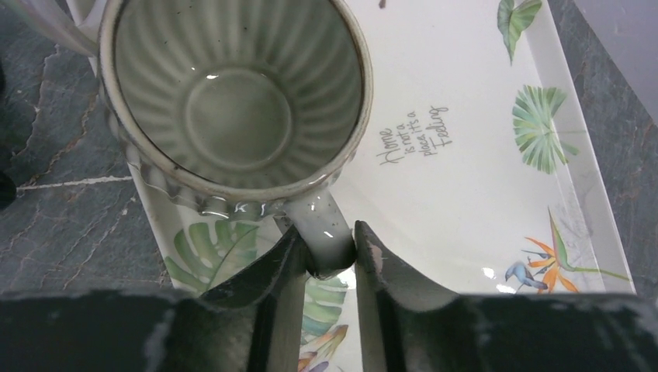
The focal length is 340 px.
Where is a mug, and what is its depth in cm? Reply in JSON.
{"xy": [236, 77], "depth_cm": 17.3}
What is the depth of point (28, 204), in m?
0.15
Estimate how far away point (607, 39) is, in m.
0.32
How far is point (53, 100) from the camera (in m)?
0.16
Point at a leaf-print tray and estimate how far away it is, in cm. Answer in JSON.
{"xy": [469, 181], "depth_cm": 23.2}
